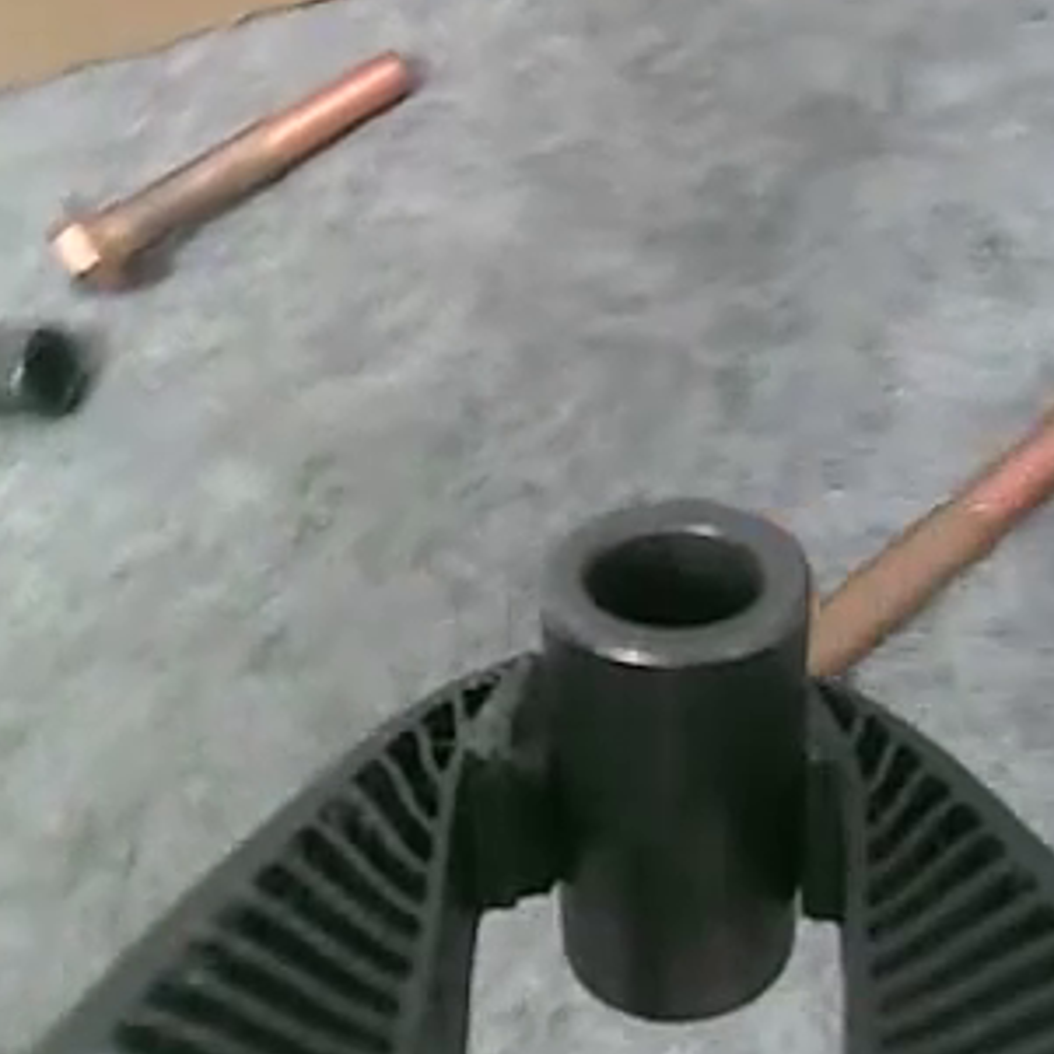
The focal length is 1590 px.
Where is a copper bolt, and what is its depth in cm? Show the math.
Location: (99, 243)
Opposite edges: (66, 269), (413, 85)
Apparent span = √((413 − 66)² + (269 − 85)²) = 393 px
Physical span ≈ 7.2 cm
Depth = focal length × physical span ÷ apparent span = 1590 × 7.2 ÷ 393 = 29.1 cm
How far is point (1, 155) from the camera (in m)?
0.324
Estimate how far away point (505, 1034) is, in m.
0.226
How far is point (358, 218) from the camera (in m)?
0.295
